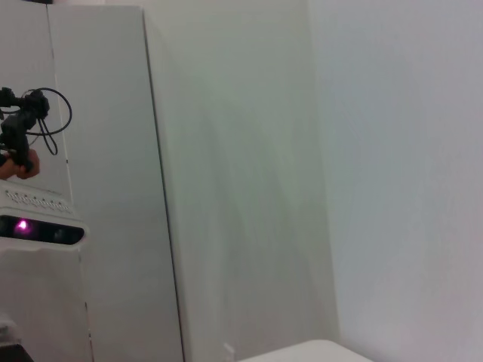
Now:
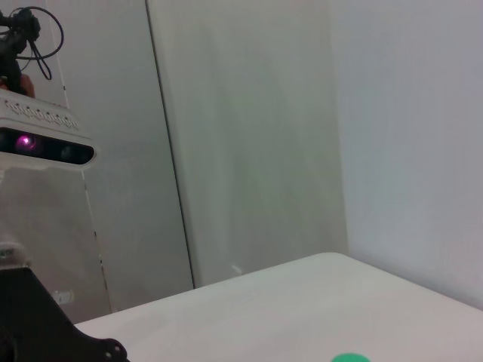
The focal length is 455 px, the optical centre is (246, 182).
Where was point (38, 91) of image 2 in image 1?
[43, 166]
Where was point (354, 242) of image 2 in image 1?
[342, 328]
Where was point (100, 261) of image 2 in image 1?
[89, 336]
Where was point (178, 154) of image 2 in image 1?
[174, 227]
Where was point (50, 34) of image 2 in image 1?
[58, 111]
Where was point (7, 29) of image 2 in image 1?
[18, 108]
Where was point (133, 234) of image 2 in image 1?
[125, 307]
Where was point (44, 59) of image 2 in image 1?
[52, 135]
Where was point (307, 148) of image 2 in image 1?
[299, 227]
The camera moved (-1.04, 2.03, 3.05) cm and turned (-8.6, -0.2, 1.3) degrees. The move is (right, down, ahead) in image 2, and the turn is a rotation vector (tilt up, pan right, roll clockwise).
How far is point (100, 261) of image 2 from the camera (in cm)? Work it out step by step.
In image 1: (89, 336)
Lens distortion: small
Without the rotation = (89, 336) rotated by (8.6, 0.2, -1.3) degrees = (99, 266)
Parallax in y = 266 - 261 = 5 px, too small to triangulate
Depth by eye: about 180.0 cm
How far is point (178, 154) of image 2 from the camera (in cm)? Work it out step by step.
In image 1: (174, 227)
Lens distortion: small
Without the rotation = (174, 227) rotated by (8.6, 0.2, -1.3) degrees = (176, 160)
Parallax in y = 160 - 154 = 6 px, too small to triangulate
Depth by eye: about 176.3 cm
